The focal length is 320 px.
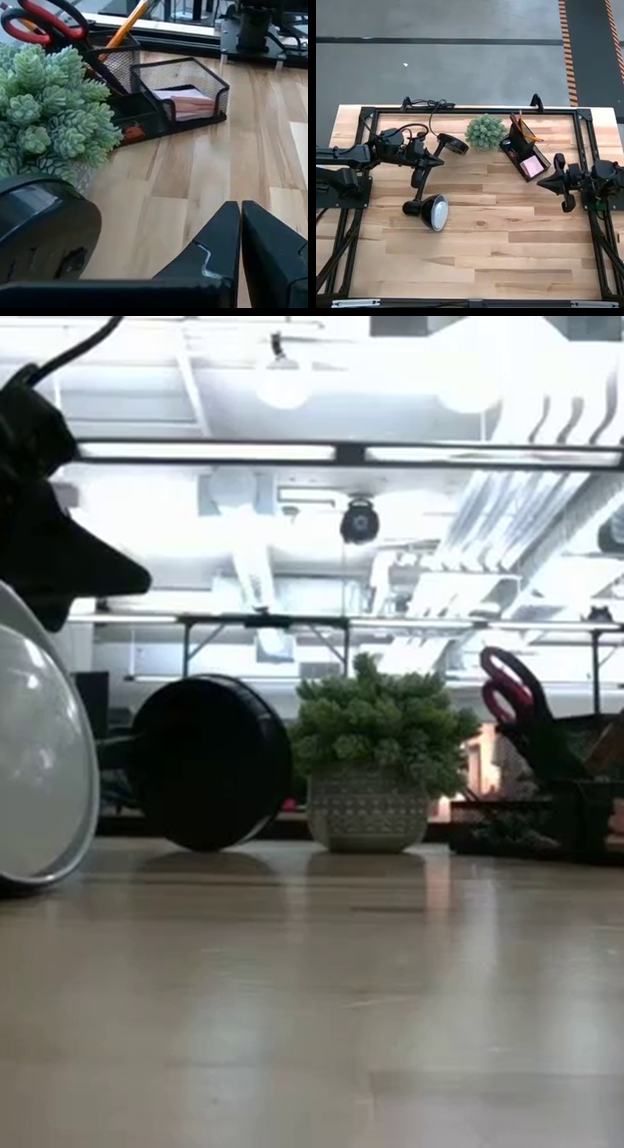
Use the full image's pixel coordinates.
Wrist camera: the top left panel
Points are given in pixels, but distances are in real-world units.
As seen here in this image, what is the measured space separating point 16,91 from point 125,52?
0.170 metres

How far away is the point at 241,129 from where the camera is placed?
426 millimetres

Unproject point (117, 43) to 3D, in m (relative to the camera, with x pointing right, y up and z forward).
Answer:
(-0.043, 0.135, 0.407)

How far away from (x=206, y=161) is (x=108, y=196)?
4.68 inches

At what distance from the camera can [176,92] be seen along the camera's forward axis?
0.480 metres

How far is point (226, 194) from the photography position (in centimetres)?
33.0

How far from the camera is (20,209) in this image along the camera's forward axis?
163mm

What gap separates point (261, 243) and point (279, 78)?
1.794ft

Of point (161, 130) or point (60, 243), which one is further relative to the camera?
point (161, 130)

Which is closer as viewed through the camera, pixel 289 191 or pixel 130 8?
pixel 289 191

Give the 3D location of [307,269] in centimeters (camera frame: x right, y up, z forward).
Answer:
(2.9, -2.2, 5.6)

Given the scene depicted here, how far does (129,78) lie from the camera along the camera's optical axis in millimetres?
413

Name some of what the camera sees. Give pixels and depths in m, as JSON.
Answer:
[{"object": "scissors", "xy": [48, 12], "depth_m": 0.344}]

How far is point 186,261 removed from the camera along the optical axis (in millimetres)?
64

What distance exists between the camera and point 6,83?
0.241 metres

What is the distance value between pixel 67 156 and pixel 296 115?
35.2 cm

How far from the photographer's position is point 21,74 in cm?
23.7

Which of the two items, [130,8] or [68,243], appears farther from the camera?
[130,8]
